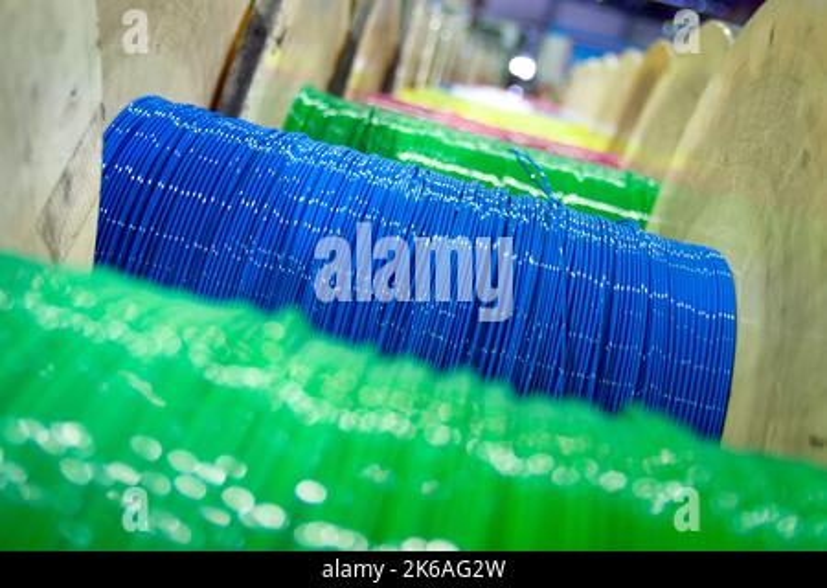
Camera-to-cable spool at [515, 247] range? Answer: Around 79.0 centimetres.
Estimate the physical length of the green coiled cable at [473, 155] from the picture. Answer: 42.7 centimetres end to end.
